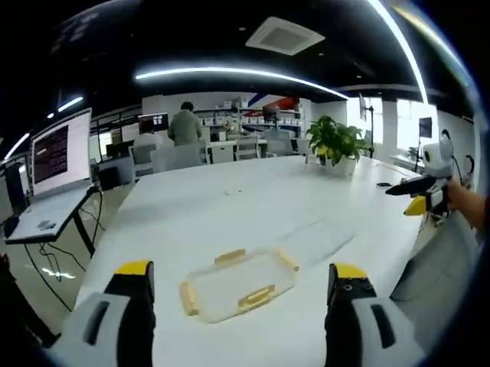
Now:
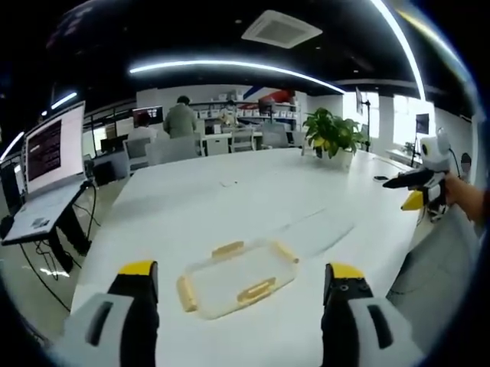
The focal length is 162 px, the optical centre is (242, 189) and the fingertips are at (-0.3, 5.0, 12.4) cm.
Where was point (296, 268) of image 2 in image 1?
[296, 276]
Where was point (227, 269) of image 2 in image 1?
[229, 276]
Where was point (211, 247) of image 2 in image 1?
[214, 254]
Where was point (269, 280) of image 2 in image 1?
[269, 287]
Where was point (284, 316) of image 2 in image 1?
[283, 322]
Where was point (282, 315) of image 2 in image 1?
[281, 320]
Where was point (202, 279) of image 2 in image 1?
[204, 284]
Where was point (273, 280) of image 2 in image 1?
[273, 288]
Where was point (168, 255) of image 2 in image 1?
[171, 260]
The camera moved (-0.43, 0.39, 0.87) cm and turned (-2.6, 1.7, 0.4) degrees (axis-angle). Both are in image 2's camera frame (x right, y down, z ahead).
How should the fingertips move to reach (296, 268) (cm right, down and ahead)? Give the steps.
Match in image 1: (296, 276)
Lens distortion: too large to triangulate
Depth ≈ 24.7 cm
Right of the camera ≈ 9.6 cm
Down from the camera ≈ 13.8 cm
Offset = (right, down, depth) - fingertips = (9.6, 13.8, 24.7) - (-0.3, 5.0, 12.4) = (9.9, 8.8, 12.3) cm
Between the fingers? no
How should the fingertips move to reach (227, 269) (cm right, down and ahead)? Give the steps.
Match in image 1: (229, 276)
Lens distortion: too large to triangulate
Depth ≈ 25.6 cm
Right of the camera ≈ -2.5 cm
Down from the camera ≈ 13.9 cm
Offset = (right, down, depth) - fingertips = (-2.5, 13.9, 25.6) - (-0.3, 5.0, 12.4) = (-2.2, 8.9, 13.2) cm
Between the fingers? no
